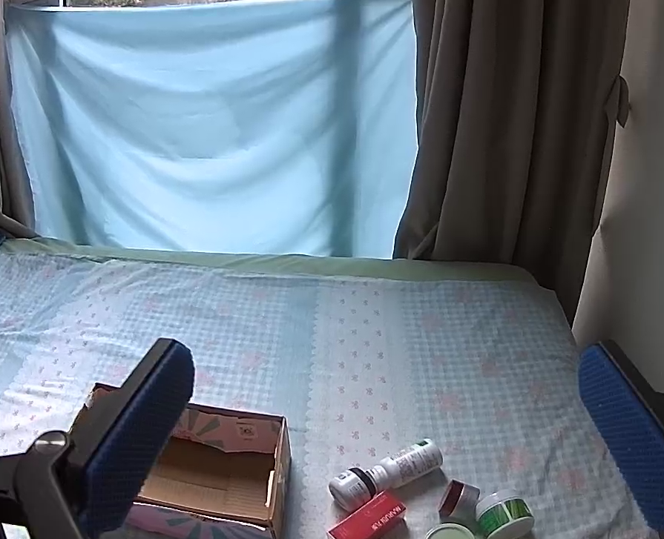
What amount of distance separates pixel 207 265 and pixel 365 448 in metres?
0.61

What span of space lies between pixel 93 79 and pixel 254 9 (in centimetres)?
52.3

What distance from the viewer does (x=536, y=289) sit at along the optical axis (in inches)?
38.92

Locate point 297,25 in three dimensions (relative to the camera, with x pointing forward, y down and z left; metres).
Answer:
(1.015, -0.601, 0.100)

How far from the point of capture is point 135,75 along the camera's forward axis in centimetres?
110.1

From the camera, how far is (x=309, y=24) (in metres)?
1.01

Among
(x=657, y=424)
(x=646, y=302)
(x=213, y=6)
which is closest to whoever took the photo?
(x=657, y=424)

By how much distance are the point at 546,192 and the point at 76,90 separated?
1343mm

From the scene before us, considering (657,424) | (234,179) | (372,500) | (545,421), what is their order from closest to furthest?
(657,424), (372,500), (545,421), (234,179)

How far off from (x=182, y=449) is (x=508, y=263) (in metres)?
0.89

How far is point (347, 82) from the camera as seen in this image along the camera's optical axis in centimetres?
108.2

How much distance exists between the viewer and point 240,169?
3.991 ft

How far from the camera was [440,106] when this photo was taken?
887 mm

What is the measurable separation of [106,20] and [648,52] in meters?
1.37

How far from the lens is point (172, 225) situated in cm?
132.6

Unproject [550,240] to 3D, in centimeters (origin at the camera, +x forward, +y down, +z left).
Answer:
(106.4, -6.5, -55.5)

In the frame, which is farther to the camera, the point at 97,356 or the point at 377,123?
the point at 377,123

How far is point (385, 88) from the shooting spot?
1.08m

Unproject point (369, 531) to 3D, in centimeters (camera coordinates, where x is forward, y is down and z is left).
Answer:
(51.8, 34.2, -3.9)

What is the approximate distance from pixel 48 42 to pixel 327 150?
93.3cm

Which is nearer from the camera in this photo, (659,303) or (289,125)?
(659,303)

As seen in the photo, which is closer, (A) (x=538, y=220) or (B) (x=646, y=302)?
(B) (x=646, y=302)

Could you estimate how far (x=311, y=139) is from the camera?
1167 millimetres
